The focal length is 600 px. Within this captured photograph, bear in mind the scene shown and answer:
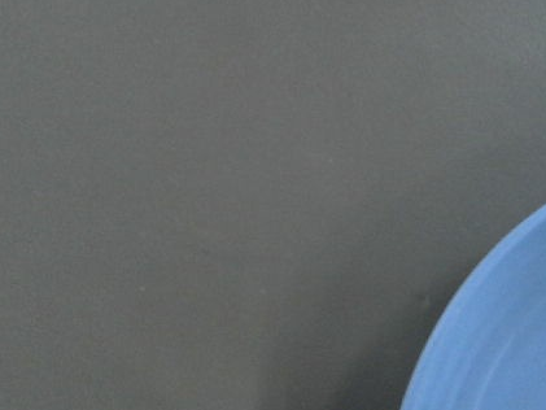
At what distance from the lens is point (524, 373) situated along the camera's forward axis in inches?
6.55

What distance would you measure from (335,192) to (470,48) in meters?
0.066

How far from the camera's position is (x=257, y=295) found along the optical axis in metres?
0.171

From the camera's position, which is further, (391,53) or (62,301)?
(391,53)

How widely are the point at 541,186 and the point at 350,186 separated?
0.203ft

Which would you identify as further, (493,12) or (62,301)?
(493,12)

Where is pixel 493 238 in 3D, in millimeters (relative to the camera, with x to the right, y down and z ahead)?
(68, 10, 181)

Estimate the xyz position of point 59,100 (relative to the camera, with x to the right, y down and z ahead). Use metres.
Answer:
(-0.060, -0.029, 0.175)

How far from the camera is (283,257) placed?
0.570 ft

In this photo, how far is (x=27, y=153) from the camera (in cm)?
17.2

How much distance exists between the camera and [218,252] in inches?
6.79

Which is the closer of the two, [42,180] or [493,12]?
[42,180]

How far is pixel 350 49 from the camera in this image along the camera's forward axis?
18.6 centimetres

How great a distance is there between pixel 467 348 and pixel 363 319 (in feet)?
0.098

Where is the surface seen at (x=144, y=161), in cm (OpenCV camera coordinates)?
(-3.6, -1.2, 17.5)

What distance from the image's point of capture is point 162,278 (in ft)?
0.557

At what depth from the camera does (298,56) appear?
0.184 meters

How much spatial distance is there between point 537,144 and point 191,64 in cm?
11.1

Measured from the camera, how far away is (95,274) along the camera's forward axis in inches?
6.64

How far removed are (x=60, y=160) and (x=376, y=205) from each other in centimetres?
9.1

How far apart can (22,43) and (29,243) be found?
57 mm
